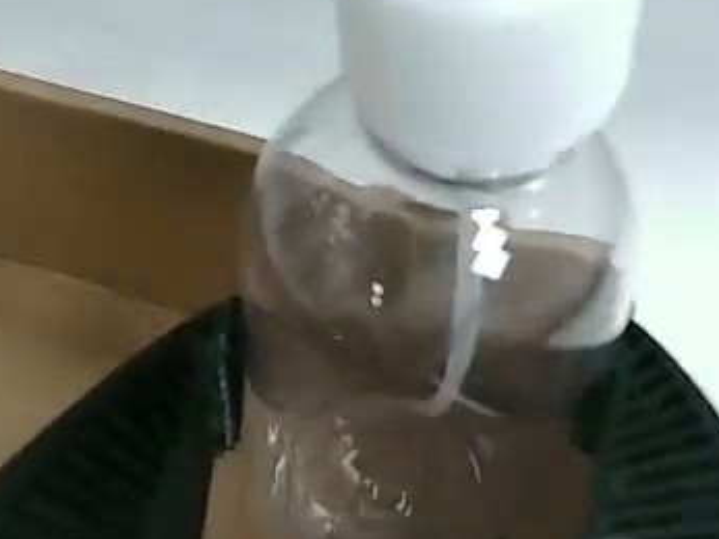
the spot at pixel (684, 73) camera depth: 24 centimetres
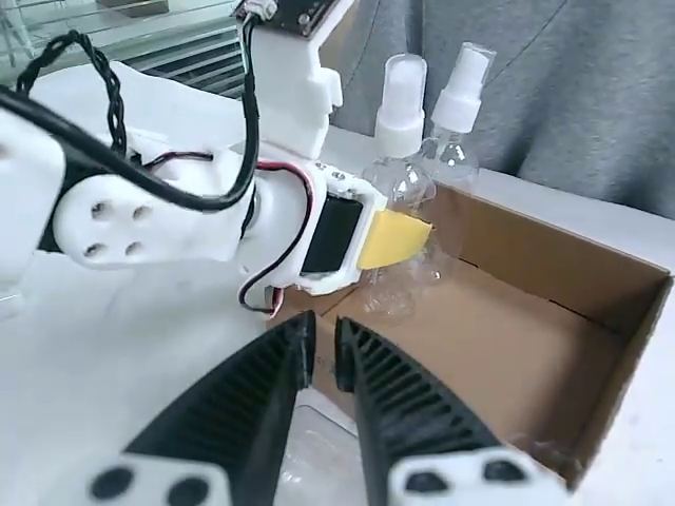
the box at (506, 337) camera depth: 28 centimetres
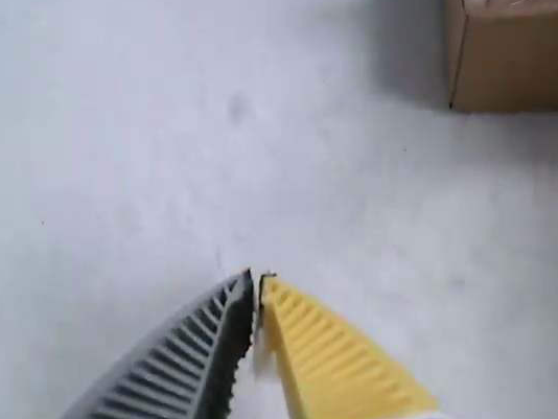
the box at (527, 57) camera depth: 18 centimetres
